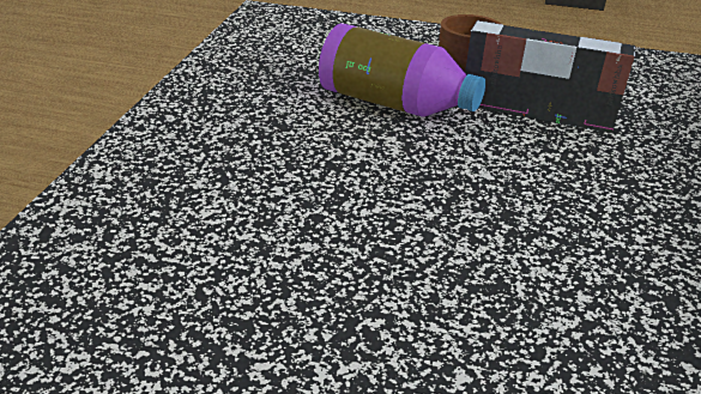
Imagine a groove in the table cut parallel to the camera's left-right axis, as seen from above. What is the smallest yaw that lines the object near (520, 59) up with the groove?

about 19 degrees

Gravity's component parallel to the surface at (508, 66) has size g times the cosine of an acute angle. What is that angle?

about 0 degrees

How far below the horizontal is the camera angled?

about 34 degrees

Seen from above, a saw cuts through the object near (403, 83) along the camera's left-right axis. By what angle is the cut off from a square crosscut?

about 63 degrees

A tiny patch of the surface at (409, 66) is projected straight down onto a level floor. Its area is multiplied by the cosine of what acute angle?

about 48 degrees

